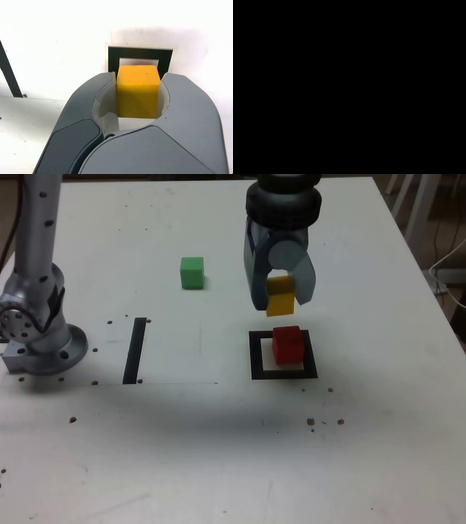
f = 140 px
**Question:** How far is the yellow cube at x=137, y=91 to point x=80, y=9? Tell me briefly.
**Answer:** approx 15 cm

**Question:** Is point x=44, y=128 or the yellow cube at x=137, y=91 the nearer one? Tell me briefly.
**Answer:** Going with the yellow cube at x=137, y=91.

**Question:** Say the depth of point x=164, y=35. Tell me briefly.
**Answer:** Roughly 20 cm from the viewpoint.

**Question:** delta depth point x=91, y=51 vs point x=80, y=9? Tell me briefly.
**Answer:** Just about 3 cm.

